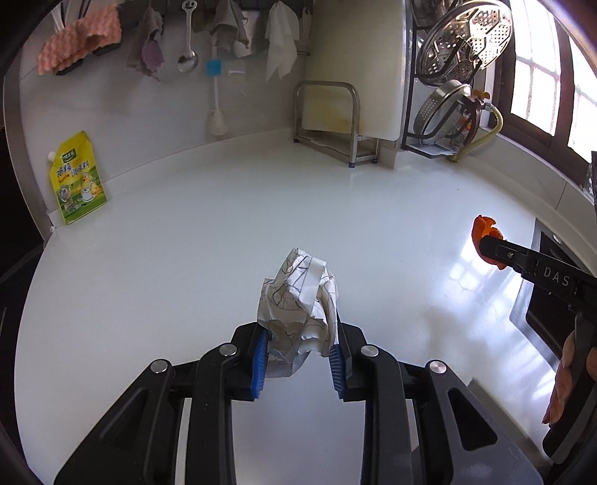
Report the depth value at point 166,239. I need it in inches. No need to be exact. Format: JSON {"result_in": 10}
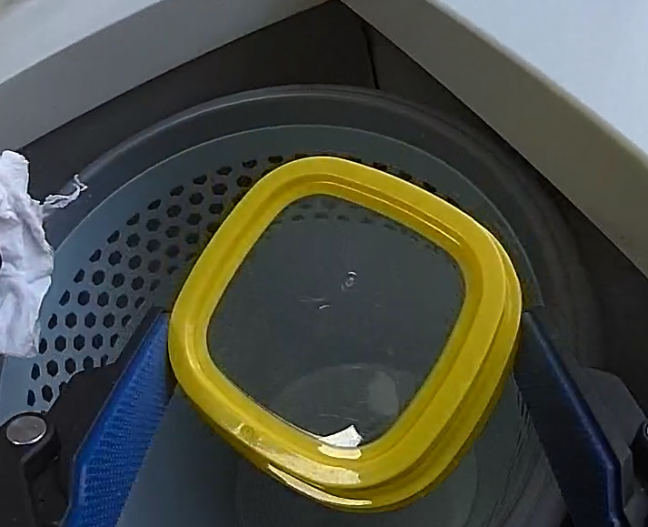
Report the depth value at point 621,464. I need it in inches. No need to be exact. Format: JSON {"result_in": 3}
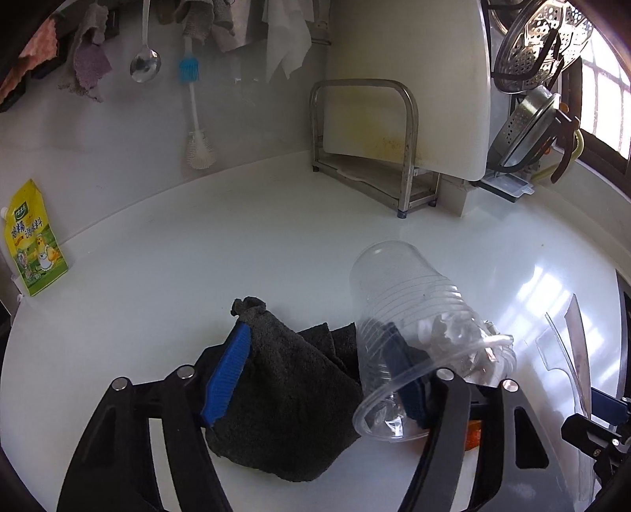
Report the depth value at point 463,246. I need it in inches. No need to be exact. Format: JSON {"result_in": 10}
